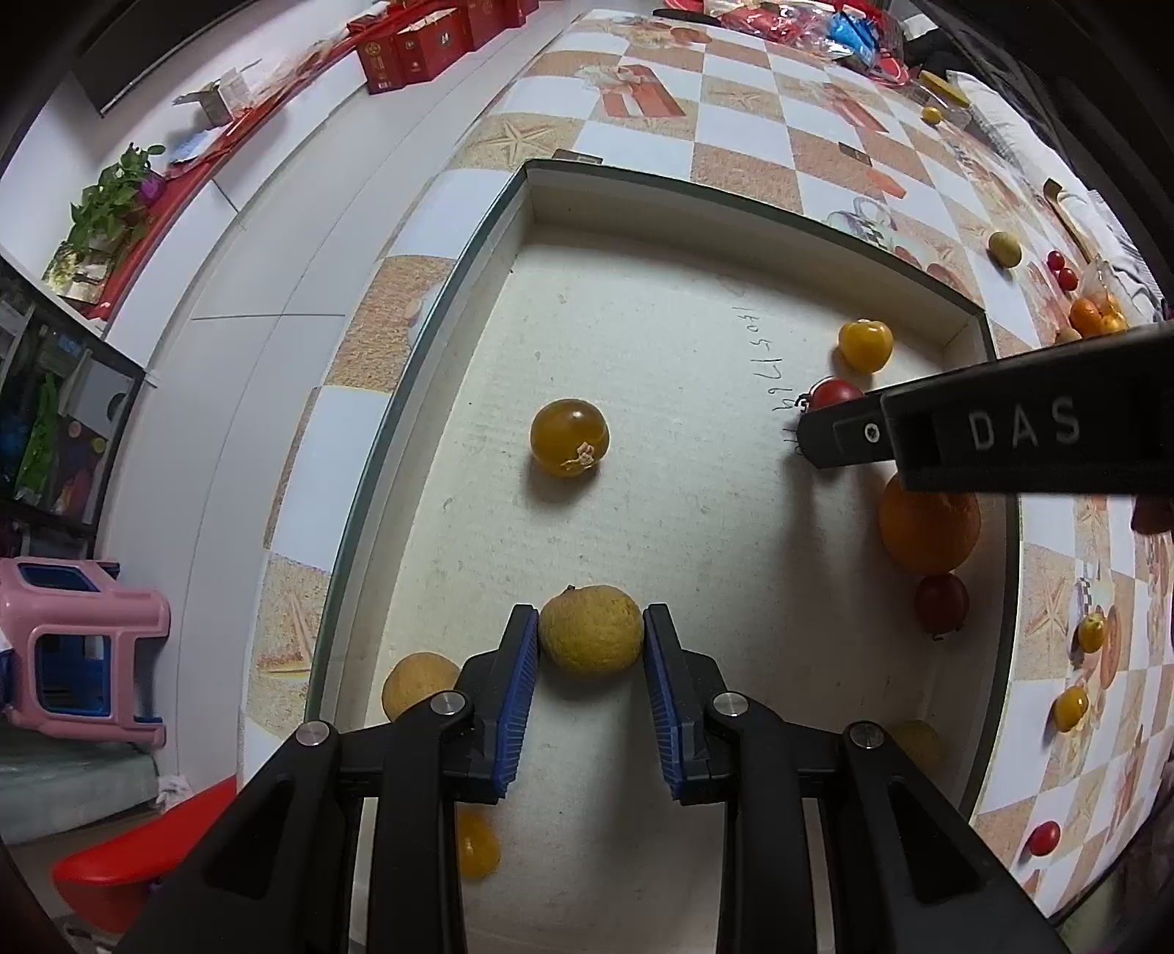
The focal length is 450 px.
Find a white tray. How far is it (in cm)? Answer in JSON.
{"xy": [514, 213], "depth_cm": 14.8}
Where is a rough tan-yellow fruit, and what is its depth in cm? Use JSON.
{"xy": [591, 630], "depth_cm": 10.6}
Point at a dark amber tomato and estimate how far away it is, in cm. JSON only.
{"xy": [569, 439], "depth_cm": 12.5}
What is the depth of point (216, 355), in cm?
81.4
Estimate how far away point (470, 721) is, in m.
0.075
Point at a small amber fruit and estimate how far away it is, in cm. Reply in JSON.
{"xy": [478, 845], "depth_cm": 10.3}
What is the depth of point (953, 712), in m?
0.115
